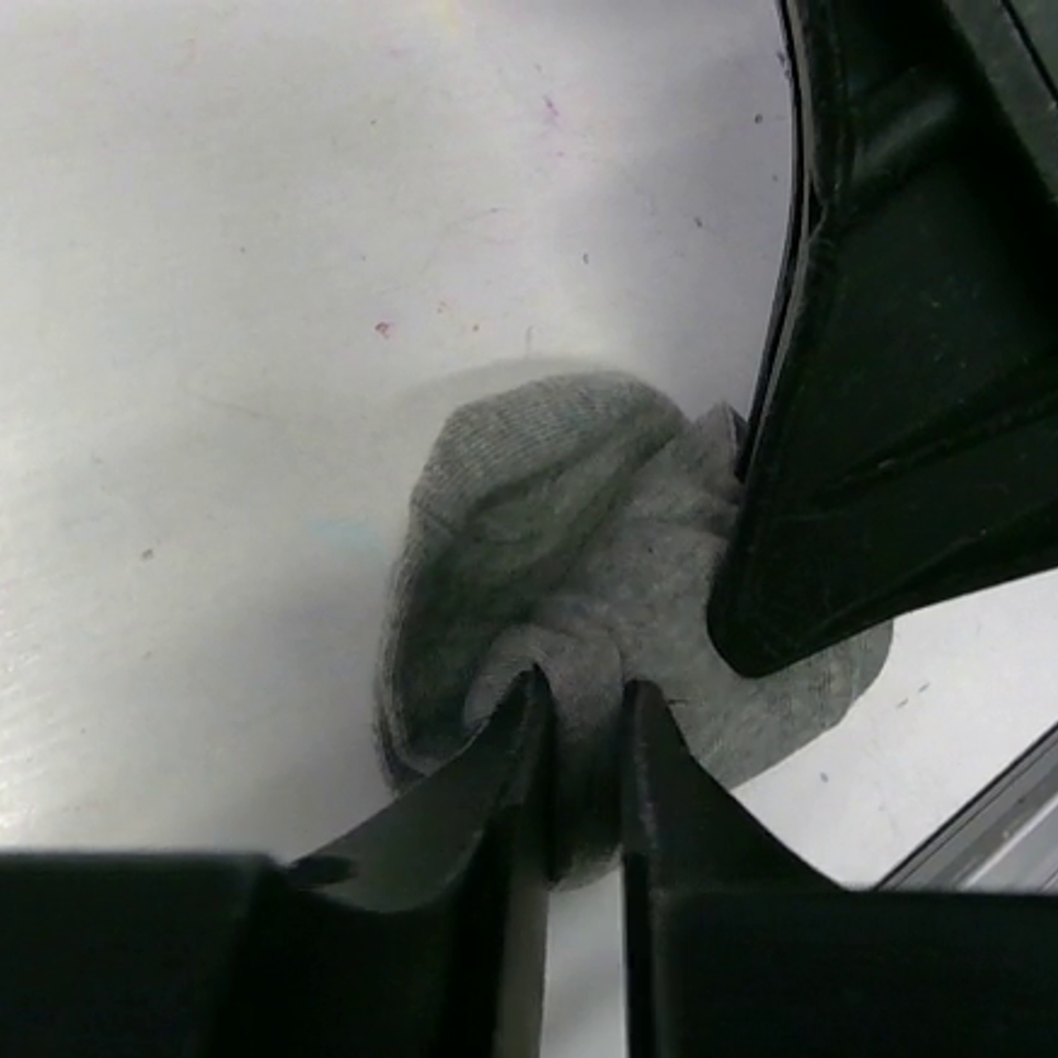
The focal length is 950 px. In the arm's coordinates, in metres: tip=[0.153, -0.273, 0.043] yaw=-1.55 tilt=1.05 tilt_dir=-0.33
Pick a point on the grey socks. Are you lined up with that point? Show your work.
Grey socks: pixel (567, 536)
Going straight down, the gripper lands at: (510, 690)
Offset right in the image ≈ 0.005 m
Offset up in the image ≈ 0.029 m
Image right, in the arm's axes = (cos(yaw), sin(yaw)) = (cos(-1.55), sin(-1.55)) = (0.021, -1.000)
Image up, in the arm's axes = (-sin(yaw), cos(yaw)) = (1.000, 0.021)
Move = offset right × image right + offset up × image up = 0.005 × (0.021, -1.000) + 0.029 × (1.000, 0.021) = (0.029, -0.004) m
Goal = tip + move = (0.153, -0.273) + (0.029, -0.004) = (0.182, -0.277) m
Length of the move = √(0.029² + (-0.004)²) = 0.029 m
Lined up (within 0.02 m)? 0.029 ≥ 0.02, so no
